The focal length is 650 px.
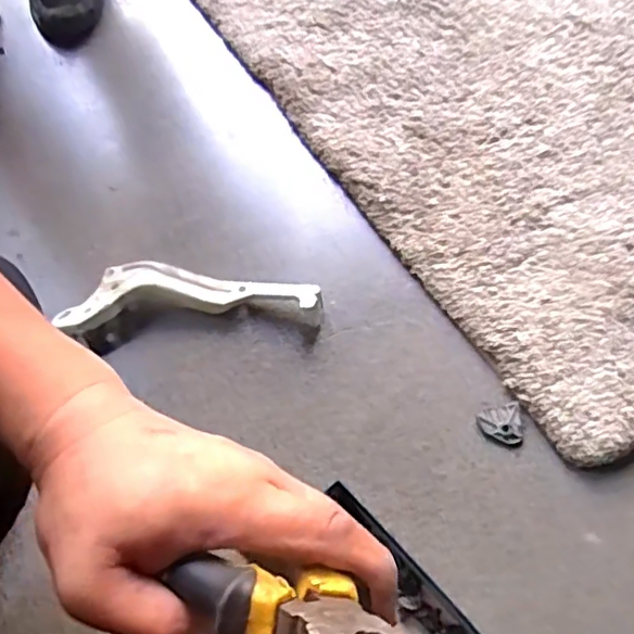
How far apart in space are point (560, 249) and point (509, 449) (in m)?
0.256

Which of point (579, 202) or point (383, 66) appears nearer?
point (579, 202)

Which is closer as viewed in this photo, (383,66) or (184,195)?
(184,195)

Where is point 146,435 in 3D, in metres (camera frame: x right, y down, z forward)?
(-0.071, 0.049, 0.268)

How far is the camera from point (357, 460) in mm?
681

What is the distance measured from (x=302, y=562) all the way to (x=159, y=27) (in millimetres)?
1030

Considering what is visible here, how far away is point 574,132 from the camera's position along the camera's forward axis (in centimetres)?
85.6

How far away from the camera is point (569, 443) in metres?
0.673

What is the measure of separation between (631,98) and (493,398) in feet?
1.595

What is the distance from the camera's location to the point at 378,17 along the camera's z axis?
98.1 cm

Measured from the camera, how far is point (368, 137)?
0.866 metres

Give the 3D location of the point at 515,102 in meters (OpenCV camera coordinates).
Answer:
(0.270, -0.293, 0.884)

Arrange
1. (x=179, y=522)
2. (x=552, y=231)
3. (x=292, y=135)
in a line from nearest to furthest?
1. (x=179, y=522)
2. (x=552, y=231)
3. (x=292, y=135)

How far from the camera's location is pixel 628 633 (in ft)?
1.990

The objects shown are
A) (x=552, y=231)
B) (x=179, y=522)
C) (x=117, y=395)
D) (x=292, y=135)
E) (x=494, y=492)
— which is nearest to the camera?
(x=179, y=522)

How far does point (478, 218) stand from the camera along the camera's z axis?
79.8cm

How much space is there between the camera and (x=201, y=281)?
0.773 meters

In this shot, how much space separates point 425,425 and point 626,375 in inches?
8.85

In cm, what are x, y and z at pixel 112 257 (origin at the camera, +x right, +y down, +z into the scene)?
(-25.4, -7.3, 80.4)

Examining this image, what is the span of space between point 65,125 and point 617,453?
850 mm

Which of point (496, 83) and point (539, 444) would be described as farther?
point (496, 83)

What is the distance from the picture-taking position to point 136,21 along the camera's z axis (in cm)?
108.3

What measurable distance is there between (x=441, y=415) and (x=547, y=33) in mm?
618
